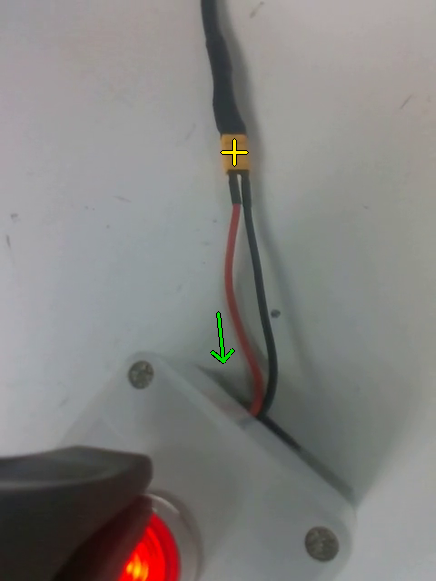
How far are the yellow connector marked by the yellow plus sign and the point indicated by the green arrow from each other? 8.2 centimetres
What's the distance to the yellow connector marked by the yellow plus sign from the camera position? 21.8 centimetres
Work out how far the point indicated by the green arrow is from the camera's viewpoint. 20.5 centimetres
